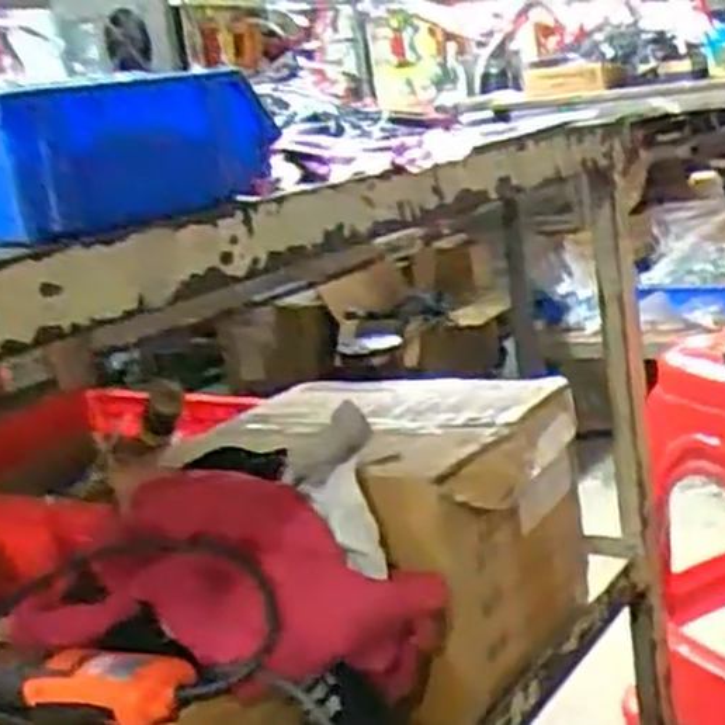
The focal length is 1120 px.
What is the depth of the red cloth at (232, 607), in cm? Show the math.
Endpoints: (15, 609), (421, 671)
True span ≈ 27.9 cm
Span in pixels = √((421 - 15)² + (671 - 609)²) = 411 px
Distance = focal length · true span / span in pixels = 1120 · 27.9 / 411 = 76.0 cm
